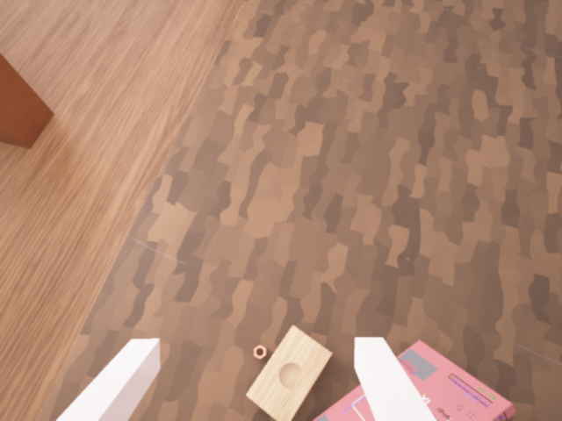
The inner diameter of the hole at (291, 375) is 2.0 centimetres.
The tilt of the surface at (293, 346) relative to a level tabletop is 0 deg.
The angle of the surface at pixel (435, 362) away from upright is 38 deg.
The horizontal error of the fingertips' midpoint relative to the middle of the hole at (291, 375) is 1.0 centimetres.
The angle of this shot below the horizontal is 64 deg.
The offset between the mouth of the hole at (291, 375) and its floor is 0.4 centimetres.
